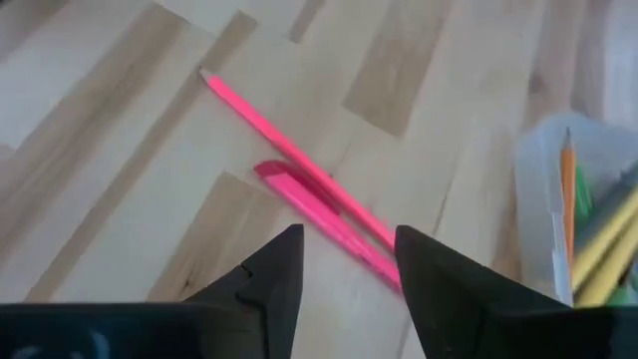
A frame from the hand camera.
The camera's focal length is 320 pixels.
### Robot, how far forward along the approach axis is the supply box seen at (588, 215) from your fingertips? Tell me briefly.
10.9 cm ahead.

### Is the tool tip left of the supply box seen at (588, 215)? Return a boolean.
true

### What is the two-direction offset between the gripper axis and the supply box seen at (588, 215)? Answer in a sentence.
Aligning the claw with the supply box seen at (588, 215) in the gripper's own frame takes 18.0 cm to the right and 4.6 cm down.

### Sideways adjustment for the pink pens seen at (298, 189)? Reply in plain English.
For the pink pens seen at (298, 189): 2.2 cm to the left.

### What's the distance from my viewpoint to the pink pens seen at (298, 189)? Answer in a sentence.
It's roughly 17.7 cm from the lens.

